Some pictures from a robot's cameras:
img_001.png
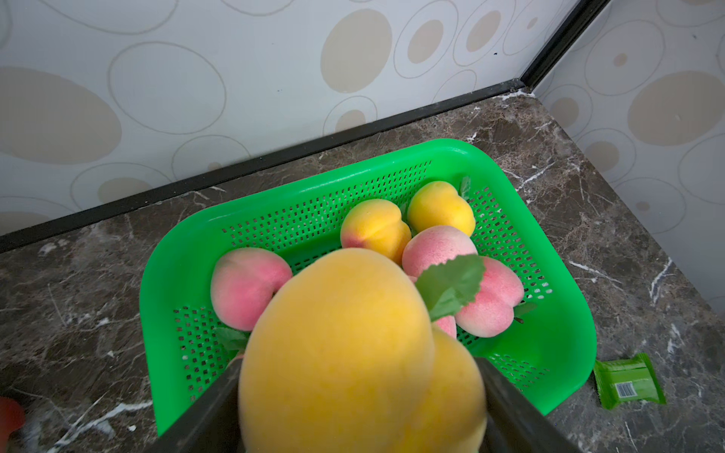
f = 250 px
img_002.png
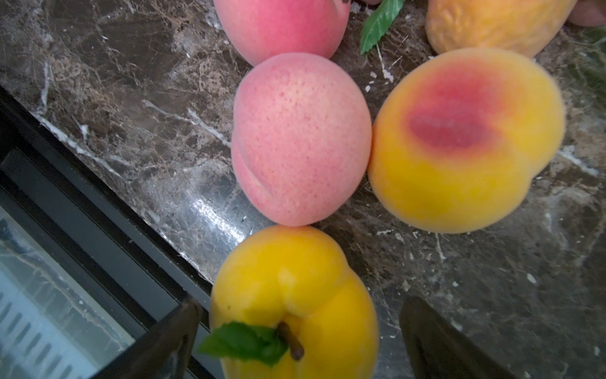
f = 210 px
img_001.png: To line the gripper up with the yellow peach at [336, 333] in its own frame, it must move 0.035m up.
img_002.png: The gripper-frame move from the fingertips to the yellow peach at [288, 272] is 0.006m left, 0.020m up and 0.001m forward.
